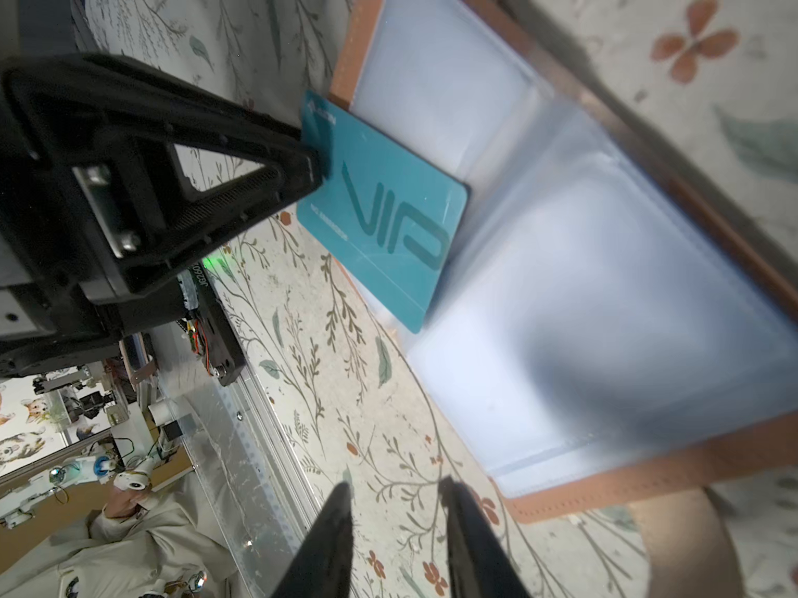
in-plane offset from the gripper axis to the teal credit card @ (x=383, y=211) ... 0.9 cm to the left and 6.0 cm up
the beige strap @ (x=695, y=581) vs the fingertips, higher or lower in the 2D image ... lower
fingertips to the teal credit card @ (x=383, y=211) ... 9.0 cm
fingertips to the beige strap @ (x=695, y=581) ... 7.9 cm
